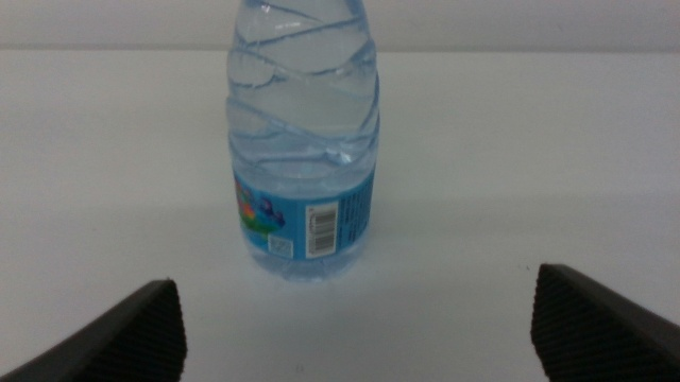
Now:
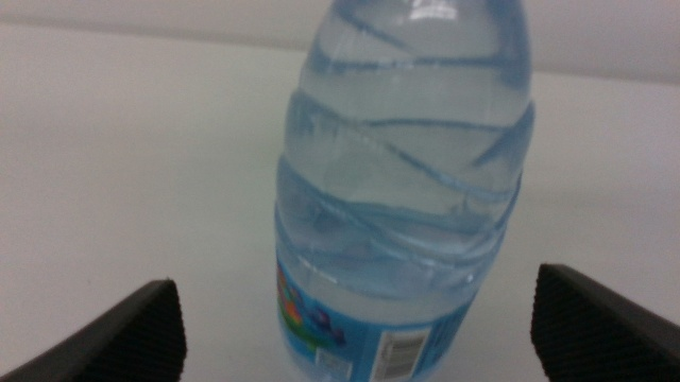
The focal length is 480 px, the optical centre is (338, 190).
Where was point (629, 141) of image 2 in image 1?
[515, 99]
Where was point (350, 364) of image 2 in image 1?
[291, 242]
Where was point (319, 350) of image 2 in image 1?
[269, 236]
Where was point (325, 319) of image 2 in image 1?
[269, 206]
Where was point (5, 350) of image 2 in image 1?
[34, 283]
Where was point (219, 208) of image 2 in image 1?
[190, 174]
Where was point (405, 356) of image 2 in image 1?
[326, 227]
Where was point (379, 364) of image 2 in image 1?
[310, 237]
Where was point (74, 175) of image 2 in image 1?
[69, 160]
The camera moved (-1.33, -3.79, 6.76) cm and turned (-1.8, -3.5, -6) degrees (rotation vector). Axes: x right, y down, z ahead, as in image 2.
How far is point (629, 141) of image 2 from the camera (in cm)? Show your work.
Same point in image 1: (515, 99)
Lens distortion: small
Corrected for the turn = (515, 99) rotated by (1.8, 3.5, 6) degrees = (560, 102)
Disparity in x = 560 - 629 = -69 px
Pixels from centre = 560 - 338 = 222 px
Depth = (focal length · move right - pixels from centre · move ahead) / disparity = (480 · (-1.33) - 222 · 6.76) / (-69) = (-638.4 - 1500.72) / (-69) = -2139.12 / (-69) = 31.0 cm
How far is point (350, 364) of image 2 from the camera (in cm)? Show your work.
Same point in image 1: (291, 242)
Lens distortion: small
Corrected for the turn = (291, 242) rotated by (1.8, 3.5, 6) degrees = (316, 223)
Disparity in y = 223 - 364 = -141 px
Pixels from centre = 223 - 190 = 33 px
Depth = (focal length · move down - pixels from centre · move ahead) / disparity = (480 · (-3.79) - 33 · 6.76) / (-141) = (-1819.2 - 223.08) / (-141) = -2042.28 / (-141) = 14.5 cm
